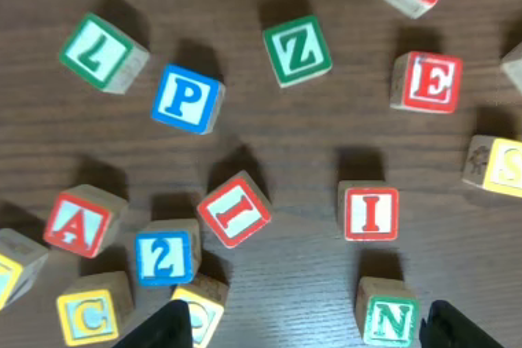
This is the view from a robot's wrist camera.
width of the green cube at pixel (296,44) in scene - 31 mm
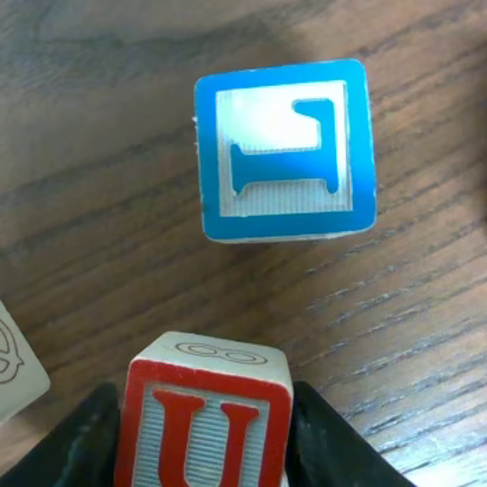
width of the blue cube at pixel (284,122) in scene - 30 mm
